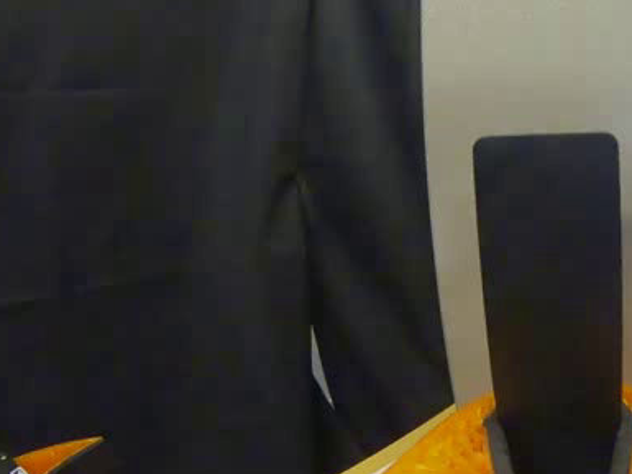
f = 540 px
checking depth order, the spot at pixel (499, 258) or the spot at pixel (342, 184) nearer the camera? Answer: the spot at pixel (499, 258)
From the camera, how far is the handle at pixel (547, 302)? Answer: 11.2 cm
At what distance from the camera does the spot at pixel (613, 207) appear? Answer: 9.9 cm
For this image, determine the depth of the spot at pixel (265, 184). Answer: 76.6 cm
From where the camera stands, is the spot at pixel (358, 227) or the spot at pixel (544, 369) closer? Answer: the spot at pixel (544, 369)
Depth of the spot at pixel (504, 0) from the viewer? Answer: 14.9 cm
